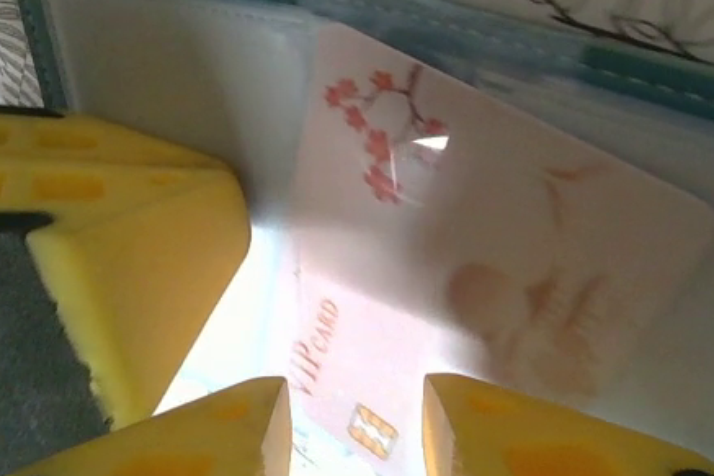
Pointing the fingers straight at the pale pink credit card near (508, 208) calls for a shift of 21 mm right and 27 mm up.
The approach-axis offset between the TCP and the pale pink credit card near (508, 208) is 10 mm.
